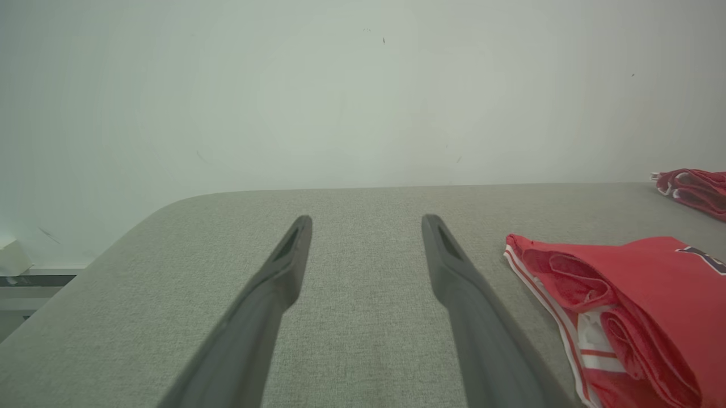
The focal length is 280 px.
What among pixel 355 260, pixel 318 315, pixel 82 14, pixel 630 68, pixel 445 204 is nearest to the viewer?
pixel 318 315

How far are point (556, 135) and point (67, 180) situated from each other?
46.15 inches

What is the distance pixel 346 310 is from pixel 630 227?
15.69 inches

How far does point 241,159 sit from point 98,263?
0.355 metres

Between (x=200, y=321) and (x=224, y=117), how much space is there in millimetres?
485

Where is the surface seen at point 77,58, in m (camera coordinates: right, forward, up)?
(-0.574, 0.514, 0.317)

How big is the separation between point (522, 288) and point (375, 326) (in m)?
0.148

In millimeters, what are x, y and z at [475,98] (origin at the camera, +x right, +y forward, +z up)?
(243, 597, 256)

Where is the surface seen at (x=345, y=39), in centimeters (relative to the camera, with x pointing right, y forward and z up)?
(-3.5, 53.3, 34.5)

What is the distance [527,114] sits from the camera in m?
0.618

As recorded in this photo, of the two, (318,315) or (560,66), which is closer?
(318,315)

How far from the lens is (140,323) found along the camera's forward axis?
0.238m

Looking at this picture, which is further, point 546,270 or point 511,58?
point 511,58

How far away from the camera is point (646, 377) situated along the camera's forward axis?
16.0 centimetres

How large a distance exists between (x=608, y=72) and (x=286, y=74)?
0.703 meters

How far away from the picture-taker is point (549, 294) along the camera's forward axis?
9.65 inches

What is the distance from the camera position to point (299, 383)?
0.196m

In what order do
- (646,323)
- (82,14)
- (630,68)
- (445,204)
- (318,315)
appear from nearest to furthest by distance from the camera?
(646,323) < (318,315) < (445,204) < (82,14) < (630,68)

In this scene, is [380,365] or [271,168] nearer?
[380,365]

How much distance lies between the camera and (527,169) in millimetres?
679

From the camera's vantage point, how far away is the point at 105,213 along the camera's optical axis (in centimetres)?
66.4

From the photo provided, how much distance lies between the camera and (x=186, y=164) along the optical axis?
62.3 cm

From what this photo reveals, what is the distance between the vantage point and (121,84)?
54.1 centimetres
